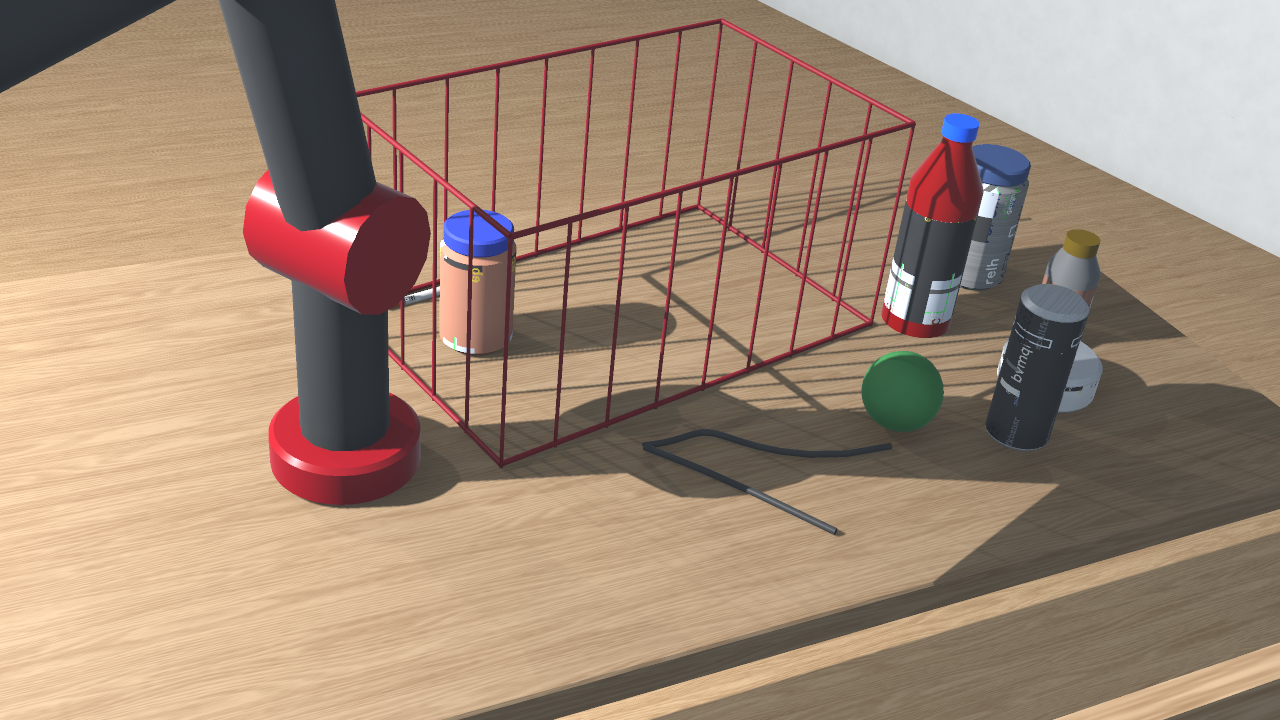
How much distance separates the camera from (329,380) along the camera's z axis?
100.0 centimetres

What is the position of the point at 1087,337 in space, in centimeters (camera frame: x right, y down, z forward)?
(41.8, -2.1, 132.6)

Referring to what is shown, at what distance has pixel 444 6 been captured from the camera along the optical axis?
14.030ft

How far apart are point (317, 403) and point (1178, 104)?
3.005 m

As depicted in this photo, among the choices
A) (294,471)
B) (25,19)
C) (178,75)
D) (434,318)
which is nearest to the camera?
(25,19)

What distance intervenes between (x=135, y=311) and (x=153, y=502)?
260mm

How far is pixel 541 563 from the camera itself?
1.007 metres

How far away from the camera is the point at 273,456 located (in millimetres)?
1042

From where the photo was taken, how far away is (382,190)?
0.939m

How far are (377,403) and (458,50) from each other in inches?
123.19

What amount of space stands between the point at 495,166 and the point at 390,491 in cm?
35.5

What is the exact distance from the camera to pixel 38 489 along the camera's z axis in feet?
3.362

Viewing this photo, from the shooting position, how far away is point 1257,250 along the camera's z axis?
342.7cm

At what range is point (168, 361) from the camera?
1.167 m

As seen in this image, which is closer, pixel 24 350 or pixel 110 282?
pixel 24 350

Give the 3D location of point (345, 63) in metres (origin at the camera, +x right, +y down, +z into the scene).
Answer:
(-0.181, -0.182, 0.871)

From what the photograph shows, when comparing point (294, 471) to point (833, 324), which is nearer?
point (294, 471)

